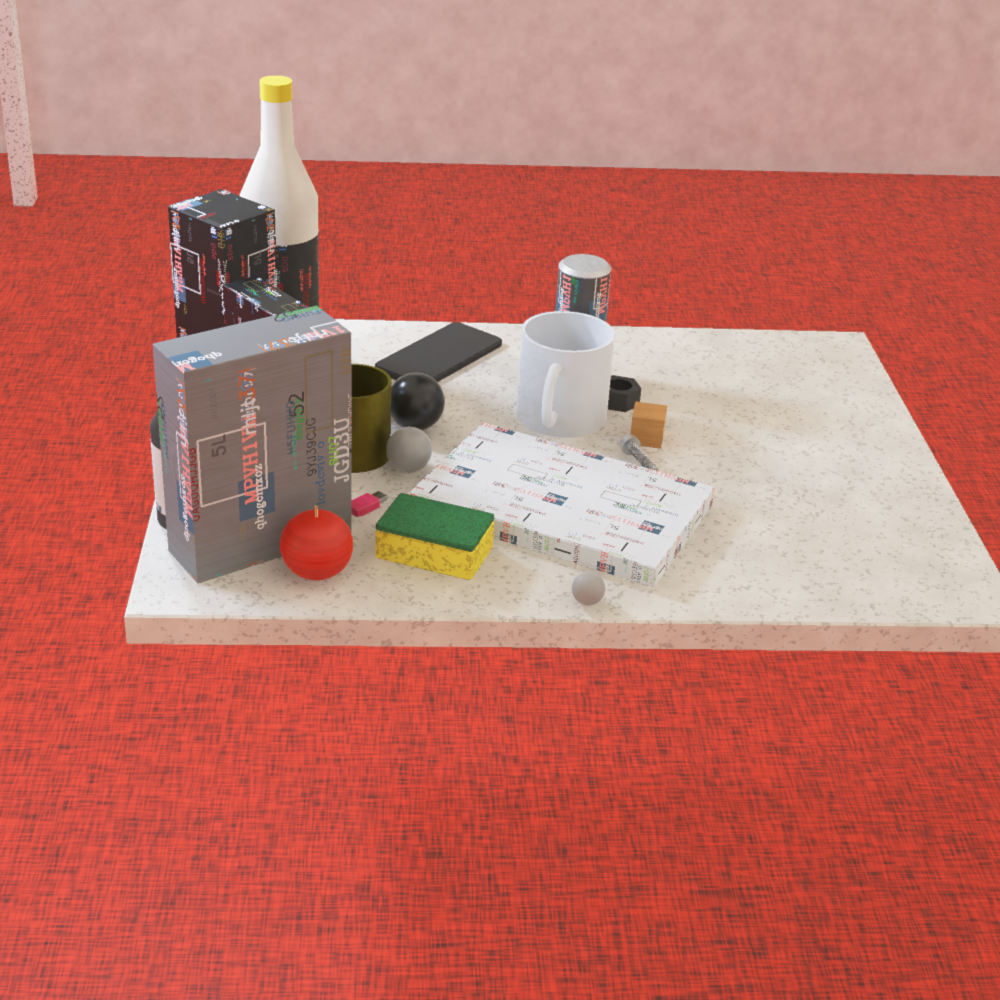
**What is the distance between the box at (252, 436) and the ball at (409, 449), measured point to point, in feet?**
about 0.7 feet

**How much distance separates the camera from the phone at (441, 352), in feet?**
about 5.4 feet

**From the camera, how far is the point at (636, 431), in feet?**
about 5.0 feet

